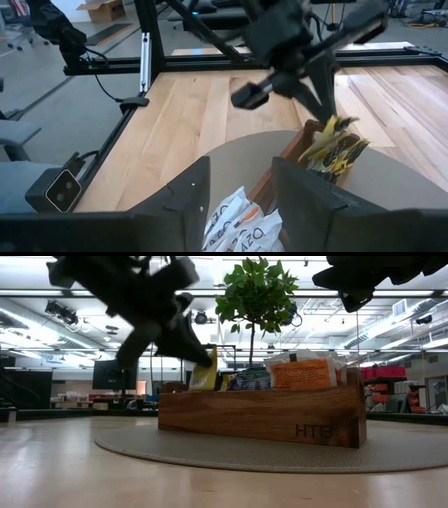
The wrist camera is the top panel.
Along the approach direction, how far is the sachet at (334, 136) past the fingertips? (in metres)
Roughly 0.132 m
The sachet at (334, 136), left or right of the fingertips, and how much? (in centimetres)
Right 11.3 cm
